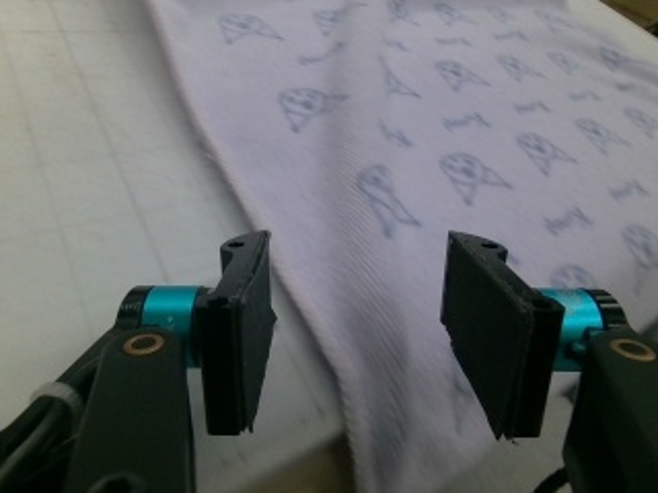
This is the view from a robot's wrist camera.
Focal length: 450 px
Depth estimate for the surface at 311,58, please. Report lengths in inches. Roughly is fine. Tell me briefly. Relative to the camera, the surface at 311,58 sits at a depth of 8 inches.
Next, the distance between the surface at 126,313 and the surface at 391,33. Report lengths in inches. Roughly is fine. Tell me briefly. The surface at 126,313 and the surface at 391,33 sit about 9 inches from each other.
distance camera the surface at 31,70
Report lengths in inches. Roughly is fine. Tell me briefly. The distance from the camera to the surface at 31,70 is 6 inches.
